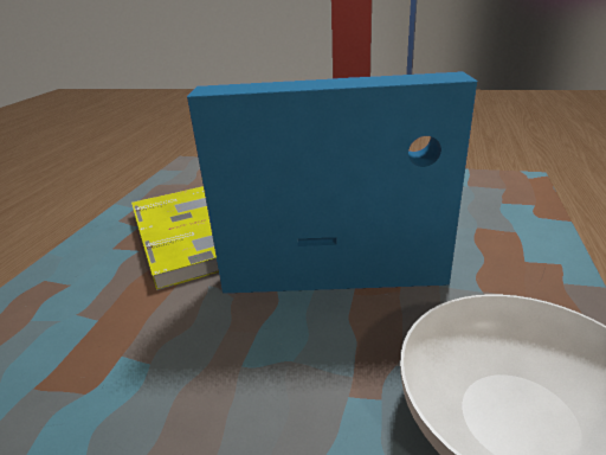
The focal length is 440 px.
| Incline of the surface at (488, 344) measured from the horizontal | 28 degrees |
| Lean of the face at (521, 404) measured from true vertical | 90 degrees |
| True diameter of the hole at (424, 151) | 2.4 cm |
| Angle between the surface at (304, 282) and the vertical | 0 degrees |
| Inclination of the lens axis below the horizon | 30 degrees |
